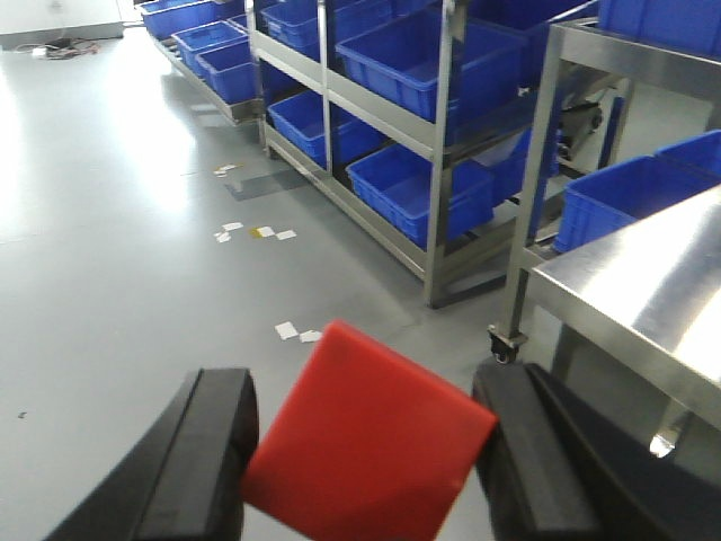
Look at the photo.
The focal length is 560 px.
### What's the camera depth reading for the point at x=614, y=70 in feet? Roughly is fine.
The point at x=614, y=70 appears at a camera distance of 3 ft.

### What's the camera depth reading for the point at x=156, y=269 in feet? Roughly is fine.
The point at x=156, y=269 appears at a camera distance of 6 ft.

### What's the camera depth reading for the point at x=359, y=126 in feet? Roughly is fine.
The point at x=359, y=126 appears at a camera distance of 7 ft.

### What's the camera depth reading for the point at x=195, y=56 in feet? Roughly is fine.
The point at x=195, y=56 appears at a camera distance of 9 ft.

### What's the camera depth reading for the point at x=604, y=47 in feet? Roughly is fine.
The point at x=604, y=47 appears at a camera distance of 3 ft.

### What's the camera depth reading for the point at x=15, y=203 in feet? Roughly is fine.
The point at x=15, y=203 appears at a camera distance of 7 ft.

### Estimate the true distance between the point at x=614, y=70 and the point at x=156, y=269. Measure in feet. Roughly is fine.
The vector from the point at x=614, y=70 to the point at x=156, y=269 has a length of 5 ft.

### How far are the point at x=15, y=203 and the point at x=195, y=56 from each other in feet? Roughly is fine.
Straight-line distance, the point at x=15, y=203 to the point at x=195, y=56: 3 ft.

